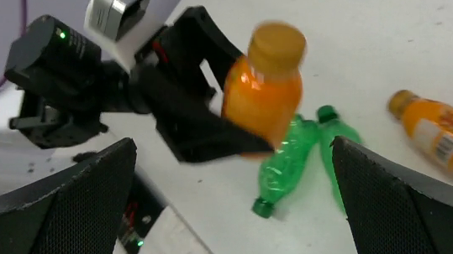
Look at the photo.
Do you know how wide the held bottle is? Tell me briefly.
Answer:
About 5.8 cm across.
longest dimension the held bottle
Tell me briefly.
Answer:
Around 8.6 cm long.
Tell me the distance from the viewpoint to the held bottle. Tell me briefly.
Answer:
Depth: 24.0 cm.
